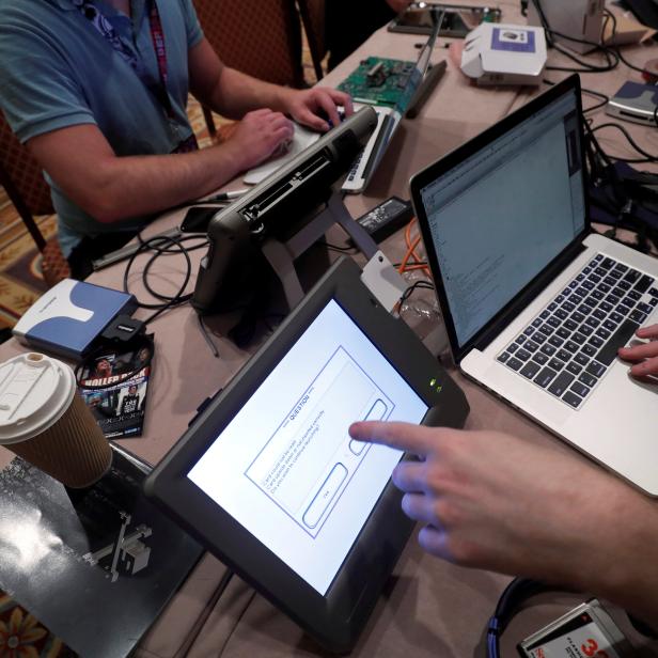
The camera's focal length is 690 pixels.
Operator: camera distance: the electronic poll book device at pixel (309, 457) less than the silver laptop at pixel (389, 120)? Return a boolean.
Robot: True
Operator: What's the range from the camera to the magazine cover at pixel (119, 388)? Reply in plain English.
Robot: From the lens, the magazine cover at pixel (119, 388) is about 29.8 in away.
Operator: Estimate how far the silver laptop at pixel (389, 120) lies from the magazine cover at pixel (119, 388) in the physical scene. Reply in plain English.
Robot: Measured point to point, the magazine cover at pixel (119, 388) and the silver laptop at pixel (389, 120) are 21.3 in apart.
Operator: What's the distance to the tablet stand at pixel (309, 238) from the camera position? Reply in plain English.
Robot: The camera is separated from the tablet stand at pixel (309, 238) by 30.3 in.
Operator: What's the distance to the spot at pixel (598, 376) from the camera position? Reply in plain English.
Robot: The spot at pixel (598, 376) appears at a camera distance of 27.5 in.
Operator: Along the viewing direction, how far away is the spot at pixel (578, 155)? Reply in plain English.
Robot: The camera sees the spot at pixel (578, 155) at a depth of 30.7 in.
